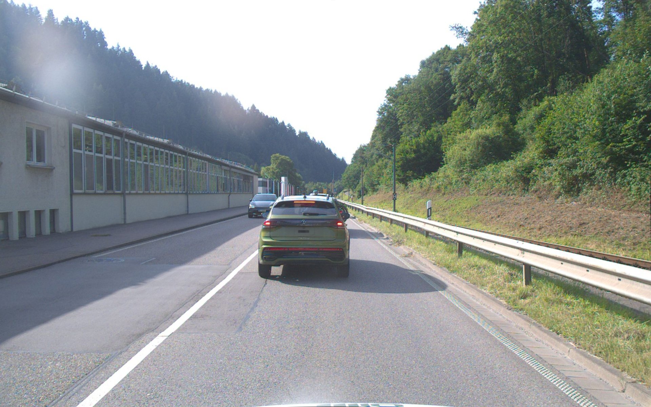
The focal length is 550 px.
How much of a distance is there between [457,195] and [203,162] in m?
25.7

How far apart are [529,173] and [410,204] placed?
33.3 meters

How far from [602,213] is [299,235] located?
70.5ft

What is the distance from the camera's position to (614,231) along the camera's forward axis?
22.6 metres

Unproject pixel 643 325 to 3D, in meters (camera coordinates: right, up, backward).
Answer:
(3.27, -1.25, -5.74)

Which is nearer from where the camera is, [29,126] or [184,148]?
[29,126]

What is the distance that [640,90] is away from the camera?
88.7 feet

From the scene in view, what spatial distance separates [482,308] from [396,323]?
1638 mm

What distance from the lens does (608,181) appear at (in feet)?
93.1

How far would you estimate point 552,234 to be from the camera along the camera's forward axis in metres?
26.2

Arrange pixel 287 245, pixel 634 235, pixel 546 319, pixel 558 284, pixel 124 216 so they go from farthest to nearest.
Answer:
pixel 124 216, pixel 634 235, pixel 287 245, pixel 558 284, pixel 546 319

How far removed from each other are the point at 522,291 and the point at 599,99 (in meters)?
25.4

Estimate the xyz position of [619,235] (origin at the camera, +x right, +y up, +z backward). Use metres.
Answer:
(11.56, -1.34, -21.88)

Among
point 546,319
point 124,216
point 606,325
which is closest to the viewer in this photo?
point 606,325

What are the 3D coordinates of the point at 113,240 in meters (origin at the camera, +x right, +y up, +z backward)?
(-6.61, -1.16, -16.66)

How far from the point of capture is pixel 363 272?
1110 cm

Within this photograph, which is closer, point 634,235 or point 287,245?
point 287,245

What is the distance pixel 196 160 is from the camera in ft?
132

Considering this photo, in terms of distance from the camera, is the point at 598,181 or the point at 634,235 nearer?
the point at 634,235

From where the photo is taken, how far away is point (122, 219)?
24.9 metres

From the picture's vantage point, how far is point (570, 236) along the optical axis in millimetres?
24459

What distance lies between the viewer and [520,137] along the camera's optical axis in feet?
191

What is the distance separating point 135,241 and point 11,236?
139 inches
